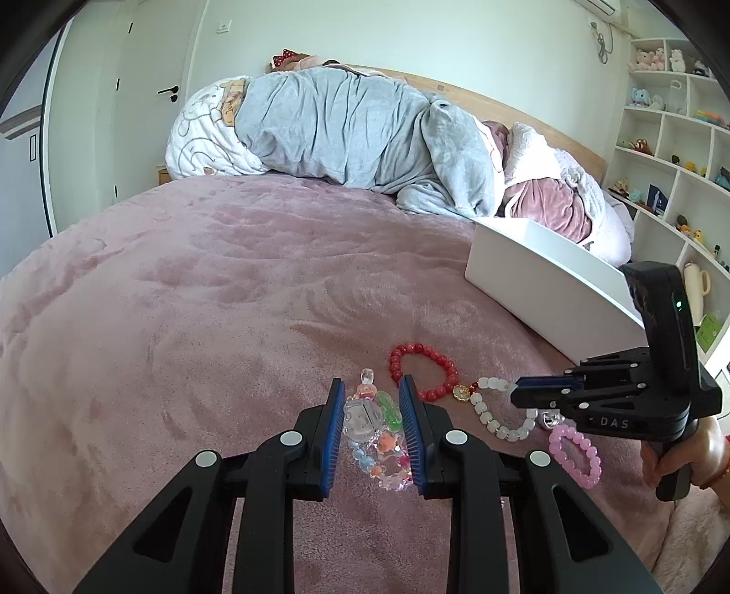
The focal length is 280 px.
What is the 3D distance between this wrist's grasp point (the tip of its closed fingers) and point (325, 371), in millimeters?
115

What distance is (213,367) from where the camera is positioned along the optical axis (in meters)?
0.214

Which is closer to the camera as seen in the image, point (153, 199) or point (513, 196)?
point (153, 199)

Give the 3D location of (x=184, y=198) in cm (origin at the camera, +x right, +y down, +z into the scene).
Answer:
(-42.2, -27.1, 50.4)

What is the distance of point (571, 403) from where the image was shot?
5.82 inches

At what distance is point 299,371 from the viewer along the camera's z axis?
0.233m

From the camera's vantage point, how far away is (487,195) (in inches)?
24.92

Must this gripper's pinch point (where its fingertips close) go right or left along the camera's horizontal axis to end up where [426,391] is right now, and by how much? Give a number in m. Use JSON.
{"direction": "right", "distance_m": 0.052}

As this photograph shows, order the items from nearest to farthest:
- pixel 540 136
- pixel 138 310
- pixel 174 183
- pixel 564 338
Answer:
pixel 138 310 → pixel 564 338 → pixel 174 183 → pixel 540 136

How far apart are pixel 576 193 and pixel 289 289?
1.158 meters

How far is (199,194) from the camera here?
0.538 m

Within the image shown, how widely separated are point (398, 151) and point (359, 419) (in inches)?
31.07

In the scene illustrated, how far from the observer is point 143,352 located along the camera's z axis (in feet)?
0.657

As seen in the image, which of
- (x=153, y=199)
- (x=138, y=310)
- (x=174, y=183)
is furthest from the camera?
(x=174, y=183)

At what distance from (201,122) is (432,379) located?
0.909 meters

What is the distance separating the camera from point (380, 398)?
0.416 feet

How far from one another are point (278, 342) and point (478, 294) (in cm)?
27.8

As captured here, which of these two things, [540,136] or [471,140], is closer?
[471,140]

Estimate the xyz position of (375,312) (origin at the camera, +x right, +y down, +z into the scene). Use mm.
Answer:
(9, -3, 317)

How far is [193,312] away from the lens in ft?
0.859

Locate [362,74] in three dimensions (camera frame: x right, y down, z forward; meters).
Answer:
(-0.020, -0.816, 0.688)

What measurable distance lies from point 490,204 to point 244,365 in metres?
0.690

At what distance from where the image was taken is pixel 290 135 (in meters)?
0.672

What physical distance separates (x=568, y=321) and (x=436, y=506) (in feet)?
0.854

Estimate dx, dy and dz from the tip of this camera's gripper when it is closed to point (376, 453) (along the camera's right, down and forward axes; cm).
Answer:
(0.4, 2.4, -2.0)

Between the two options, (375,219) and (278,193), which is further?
(278,193)

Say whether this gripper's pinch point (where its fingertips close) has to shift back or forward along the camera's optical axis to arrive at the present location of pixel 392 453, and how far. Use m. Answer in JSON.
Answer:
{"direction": "back", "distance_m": 0.020}
